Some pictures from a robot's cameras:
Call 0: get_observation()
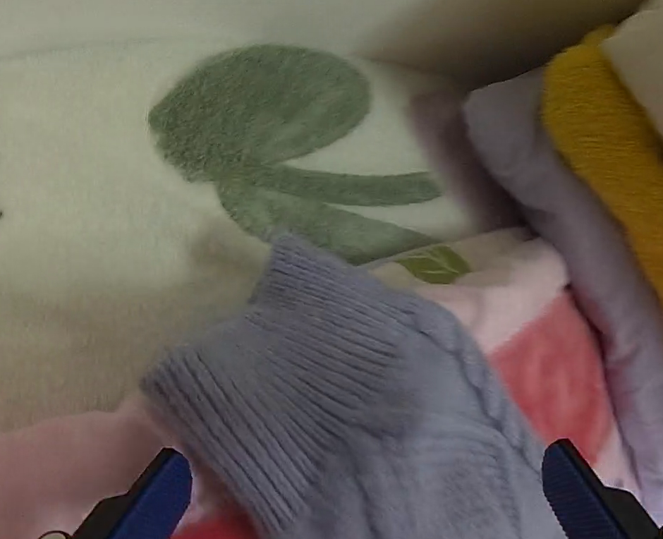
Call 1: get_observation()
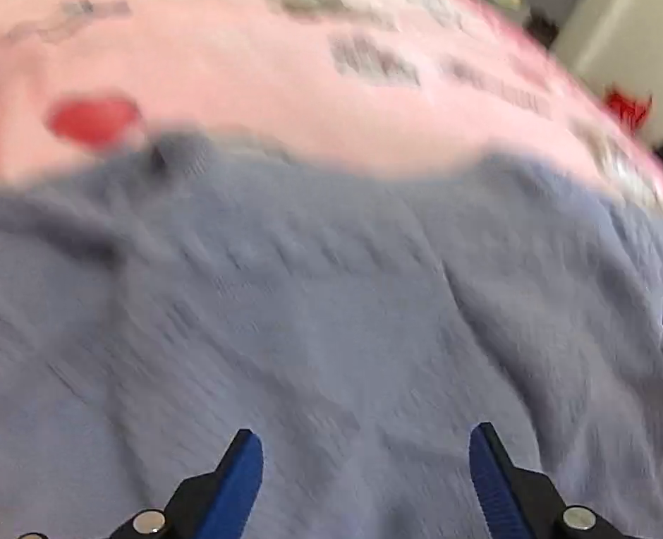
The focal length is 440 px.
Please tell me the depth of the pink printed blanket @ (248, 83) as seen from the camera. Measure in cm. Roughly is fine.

37 cm

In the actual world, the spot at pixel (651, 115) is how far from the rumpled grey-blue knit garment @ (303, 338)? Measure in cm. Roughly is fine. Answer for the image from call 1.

249 cm

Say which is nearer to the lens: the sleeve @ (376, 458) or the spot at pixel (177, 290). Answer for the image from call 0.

the sleeve @ (376, 458)

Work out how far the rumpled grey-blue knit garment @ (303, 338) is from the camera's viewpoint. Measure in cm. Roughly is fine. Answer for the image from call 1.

19 cm

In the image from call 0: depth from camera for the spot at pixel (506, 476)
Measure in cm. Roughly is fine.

16 cm

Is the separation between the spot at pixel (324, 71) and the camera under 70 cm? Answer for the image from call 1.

yep

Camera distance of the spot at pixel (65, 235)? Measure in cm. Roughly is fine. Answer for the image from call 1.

18 cm

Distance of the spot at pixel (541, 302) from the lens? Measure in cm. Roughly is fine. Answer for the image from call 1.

24 cm

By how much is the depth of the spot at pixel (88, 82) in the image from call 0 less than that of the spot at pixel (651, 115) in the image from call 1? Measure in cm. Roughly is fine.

161 cm

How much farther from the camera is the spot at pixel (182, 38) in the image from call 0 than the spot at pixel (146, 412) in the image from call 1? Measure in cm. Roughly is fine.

5 cm

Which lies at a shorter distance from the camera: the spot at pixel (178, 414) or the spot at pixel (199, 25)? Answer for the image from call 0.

the spot at pixel (178, 414)

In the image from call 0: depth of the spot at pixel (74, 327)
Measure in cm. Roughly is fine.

13 cm

